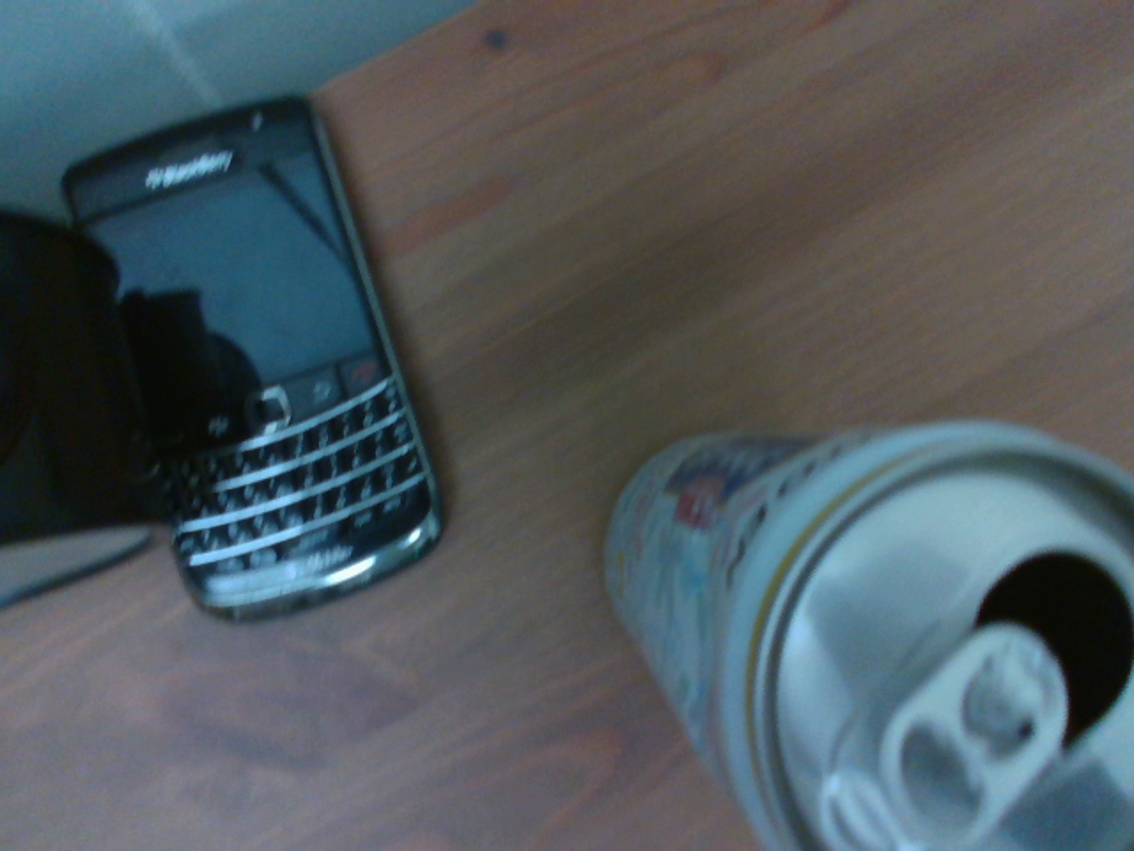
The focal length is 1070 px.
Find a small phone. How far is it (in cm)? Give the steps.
Pixel: (293, 460)
Edge pixels: (185, 125), (329, 595)
Size in pixels = √((329 - 185)² + (595 - 125)²) = 492 px
True size ≈ 13.0 cm
Depth = focal length · true size / size in pixels = 1070 · 13.0 / 492 = 28.3 cm
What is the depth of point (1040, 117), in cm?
31.1
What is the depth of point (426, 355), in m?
0.30
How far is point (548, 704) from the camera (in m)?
0.31
